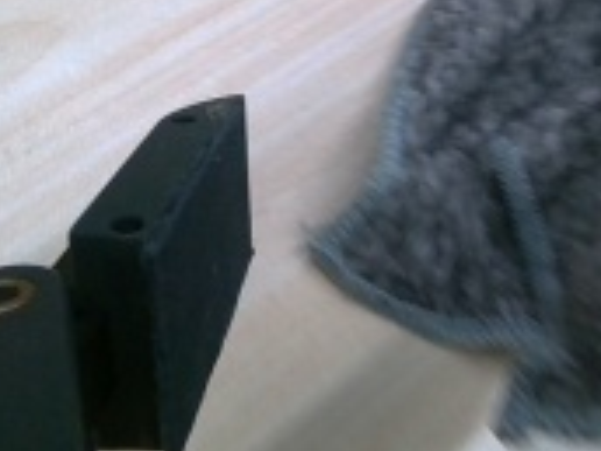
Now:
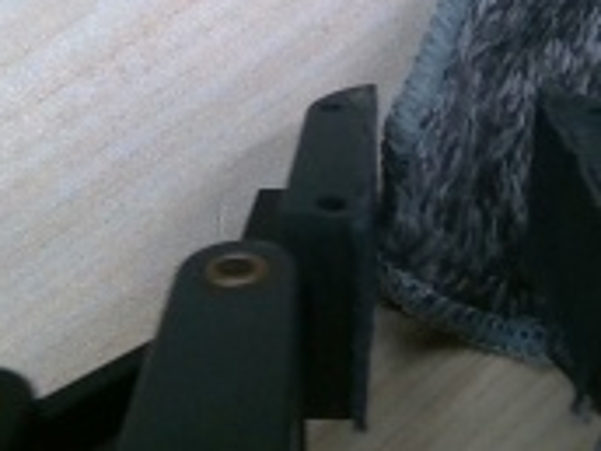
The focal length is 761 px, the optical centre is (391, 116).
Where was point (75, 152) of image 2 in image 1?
out of view
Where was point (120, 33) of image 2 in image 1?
[7, 122]
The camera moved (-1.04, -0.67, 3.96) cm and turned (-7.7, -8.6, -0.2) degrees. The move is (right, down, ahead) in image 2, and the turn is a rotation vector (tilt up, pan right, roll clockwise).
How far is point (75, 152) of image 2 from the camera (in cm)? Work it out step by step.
In image 1: out of view, so can't triangulate
Estimated depth ≈ 11.1 cm
